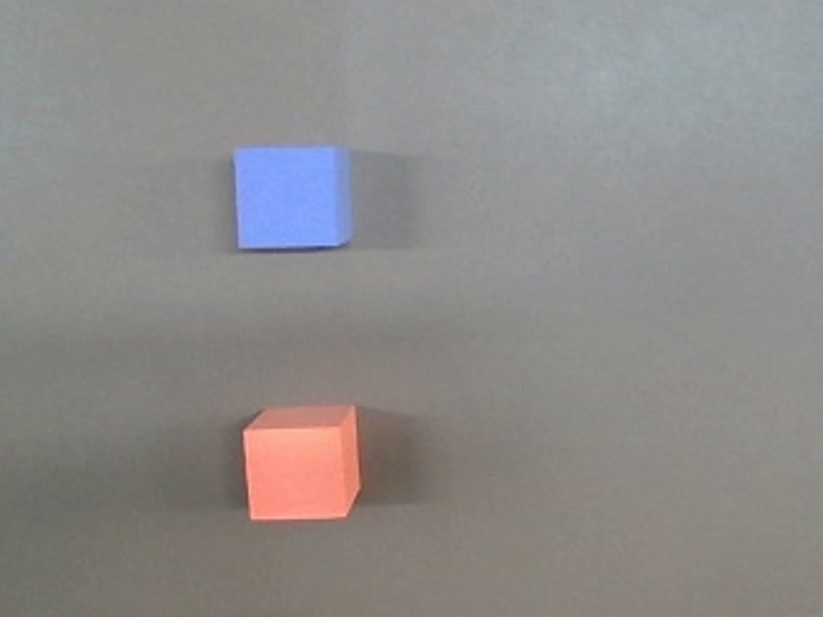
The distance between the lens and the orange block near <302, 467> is 24.1 inches.
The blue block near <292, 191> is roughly 2.6 inches across.
